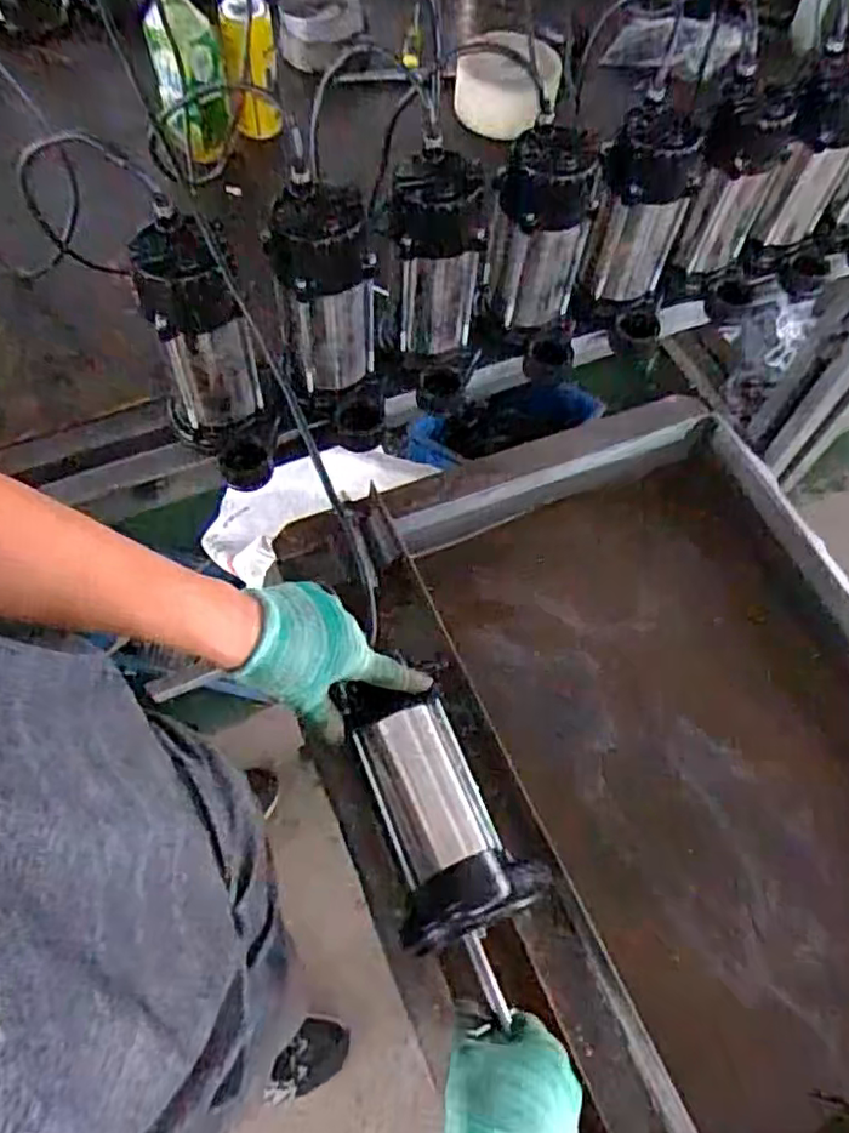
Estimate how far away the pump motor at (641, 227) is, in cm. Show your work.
Endpoints: (674, 107), (594, 318)
Actual size ≈ 25.7 cm
Size in pixels = √((674 − 594)² + (318 − 107)²) = 226 px
Focal length ≈ 770 px
Depth = focal length × actual size ÷ size in pixels = 770 × 25.7 ÷ 226 = 87.6 cm
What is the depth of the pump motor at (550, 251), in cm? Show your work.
Endpoints: (539, 123), (514, 352)
Actual size ≈ 25.8 cm
Size in pixels = √((539 − 514)² + (352 − 123)²) = 230 px
Depth = focal length × actual size ÷ size in pixels = 770 × 25.8 ÷ 230 = 86.4 cm
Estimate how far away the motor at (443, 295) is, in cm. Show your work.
Endpoints: (436, 148), (436, 408)
Actual size ≈ 28.4 cm
Size in pixels = 408 − 148 = 260 px
Depth = focal length × actual size ÷ size in pixels = 770 × 28.4 ÷ 260 = 84.1 cm
